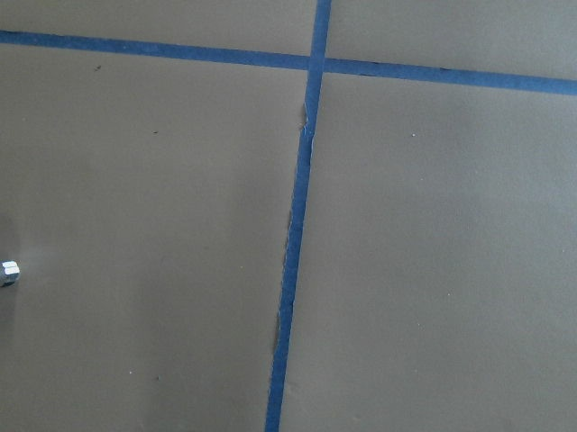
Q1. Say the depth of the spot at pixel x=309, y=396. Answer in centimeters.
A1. about 29.5 centimeters

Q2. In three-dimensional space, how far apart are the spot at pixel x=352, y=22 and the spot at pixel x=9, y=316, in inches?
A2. about 13.1 inches

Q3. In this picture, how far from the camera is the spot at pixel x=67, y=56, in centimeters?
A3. about 31.0 centimeters

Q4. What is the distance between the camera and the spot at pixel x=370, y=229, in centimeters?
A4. about 29.4 centimeters

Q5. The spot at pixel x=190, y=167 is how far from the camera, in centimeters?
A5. about 30.3 centimeters

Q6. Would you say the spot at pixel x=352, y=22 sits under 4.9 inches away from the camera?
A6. no

